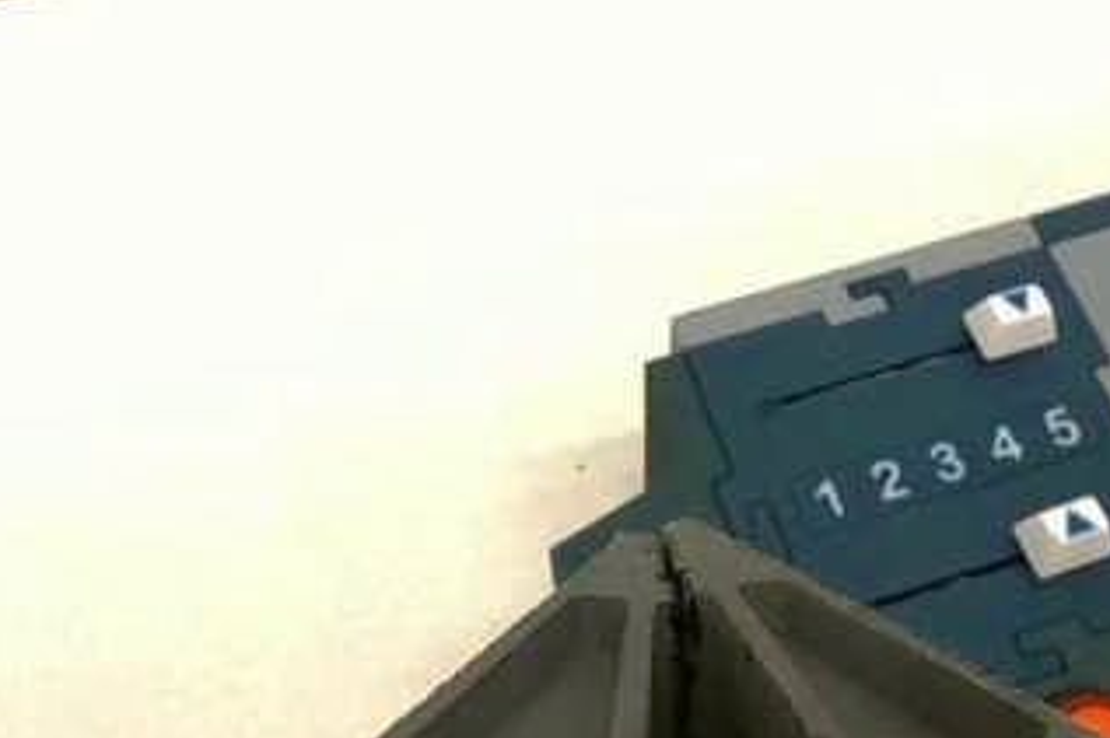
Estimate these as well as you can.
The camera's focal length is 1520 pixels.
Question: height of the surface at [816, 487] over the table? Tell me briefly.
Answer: Its height is 8.8 cm.

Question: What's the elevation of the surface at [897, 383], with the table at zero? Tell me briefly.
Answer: It's 8.8 cm up.

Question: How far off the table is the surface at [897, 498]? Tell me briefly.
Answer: Its height is 8.8 cm.

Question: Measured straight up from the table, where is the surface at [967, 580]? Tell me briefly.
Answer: Its height is 8.8 cm.

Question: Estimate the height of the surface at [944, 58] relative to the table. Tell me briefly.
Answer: Its height is 0.0 cm.

